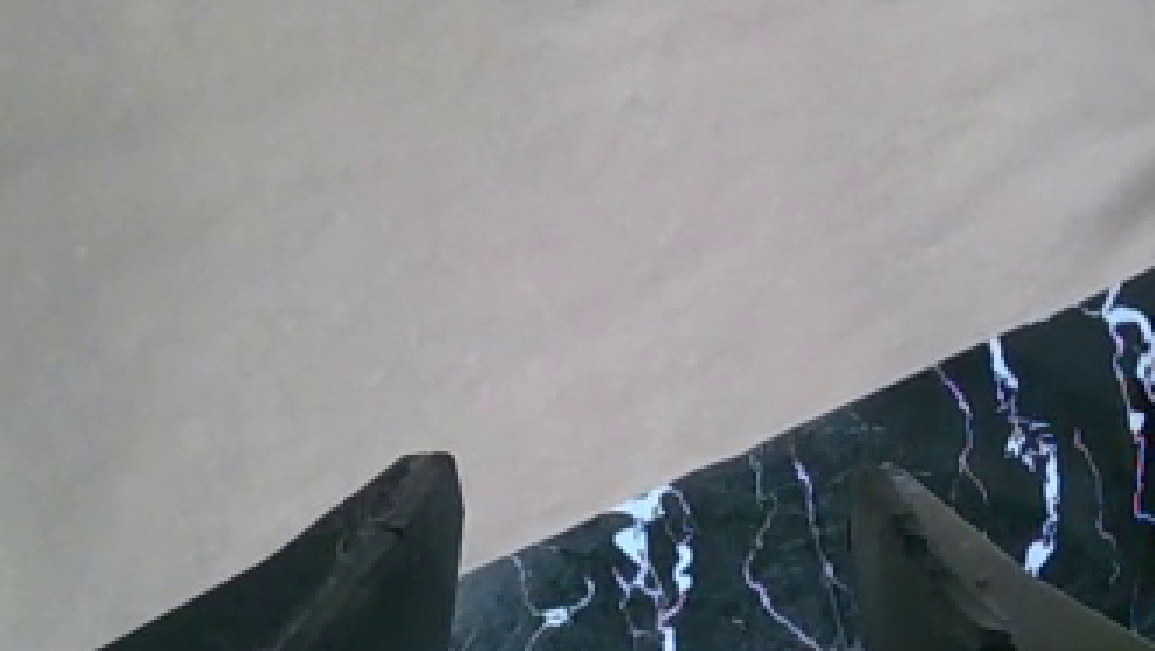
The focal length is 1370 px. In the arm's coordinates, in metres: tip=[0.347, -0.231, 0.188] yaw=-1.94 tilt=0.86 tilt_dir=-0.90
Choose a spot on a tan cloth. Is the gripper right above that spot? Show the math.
Tan cloth: at (544, 5)
Spot straight below the gripper: (253, 294)
Offset right in the image ≈ 0.067 m
Offset up in the image ≈ 0.065 m
Image right, in the arm's axes = (cos(yaw), sin(yaw)) = (cos(-1.94), sin(-1.94)) = (-0.361, -0.933)
Image up, in the arm's axes = (-sin(yaw), cos(yaw)) = (0.933, -0.361)
Move = offset right × image right + offset up × image up = 0.067 × (-0.361, -0.933) + 0.065 × (0.933, -0.361) = (0.036, -0.086) m
Target = tip + move = (0.347, -0.231) + (0.036, -0.086) = (0.383, -0.317) m
Distance to move = √(0.036² + (-0.086)²) = 0.093 m
Lined up (within 0.02 m)? 0.093 ≥ 0.02, so no
